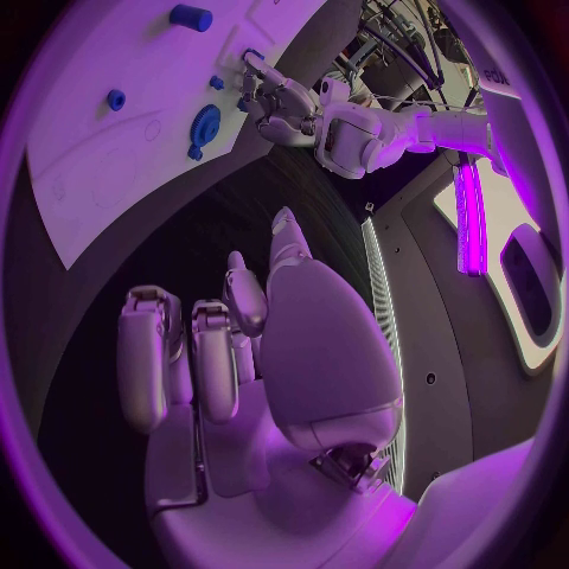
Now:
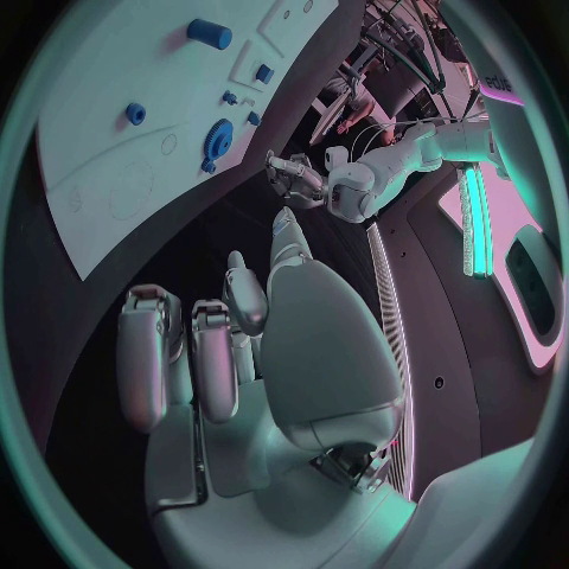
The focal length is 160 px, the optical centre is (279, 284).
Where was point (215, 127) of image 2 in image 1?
[201, 113]
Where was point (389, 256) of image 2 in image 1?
[383, 252]
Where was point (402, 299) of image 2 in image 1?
[395, 295]
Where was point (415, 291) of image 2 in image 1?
[408, 287]
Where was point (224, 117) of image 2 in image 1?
[211, 103]
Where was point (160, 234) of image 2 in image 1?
[146, 222]
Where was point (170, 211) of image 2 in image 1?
[156, 199]
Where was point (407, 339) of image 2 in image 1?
[399, 335]
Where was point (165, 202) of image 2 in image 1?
[150, 189]
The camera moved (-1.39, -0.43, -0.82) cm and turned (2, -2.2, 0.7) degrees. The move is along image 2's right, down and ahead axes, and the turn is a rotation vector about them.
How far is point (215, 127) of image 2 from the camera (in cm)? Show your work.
Match in image 1: (201, 113)
Lens distortion: too large to triangulate
Depth by eye ≈ 18.9 cm
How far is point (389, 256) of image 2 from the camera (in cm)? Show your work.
Match in image 1: (383, 252)
Lens distortion: too large to triangulate
Depth by eye ≈ 188.5 cm
